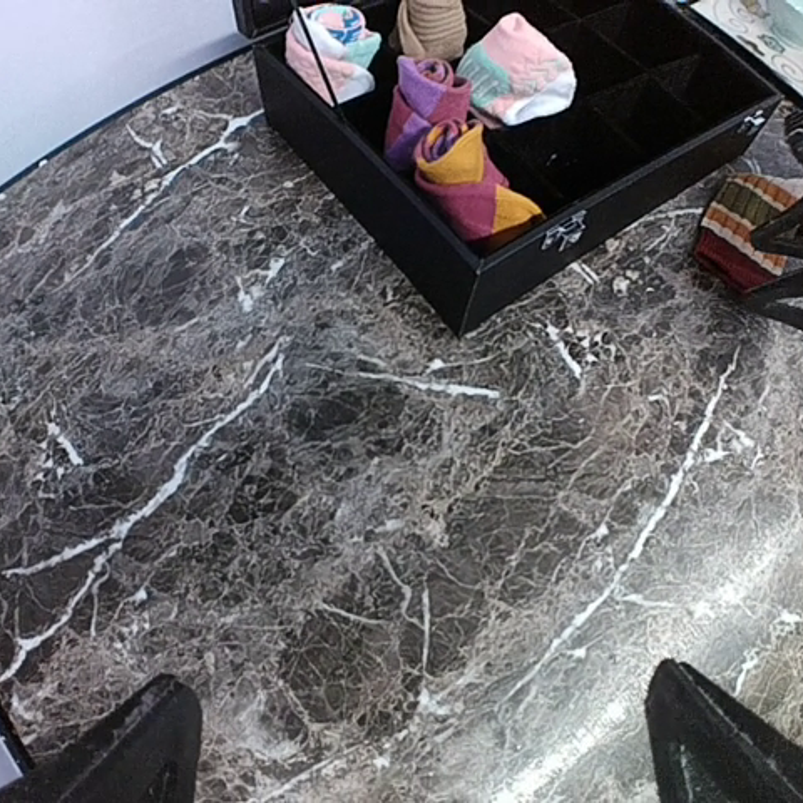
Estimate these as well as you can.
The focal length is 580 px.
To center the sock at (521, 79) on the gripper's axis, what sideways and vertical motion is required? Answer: To line the gripper up with the sock at (521, 79) in its own frame, it should move 0.065 metres to the right and 0.145 metres up.
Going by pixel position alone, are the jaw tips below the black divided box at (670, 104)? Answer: Yes.
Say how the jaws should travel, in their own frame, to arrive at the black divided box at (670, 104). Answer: It's 0.195 metres to the right, 0.147 metres up and 0.374 metres forward in the gripper's frame.
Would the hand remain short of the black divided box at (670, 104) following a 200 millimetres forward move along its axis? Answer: yes
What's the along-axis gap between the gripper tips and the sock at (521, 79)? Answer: Approx. 0.317 metres.
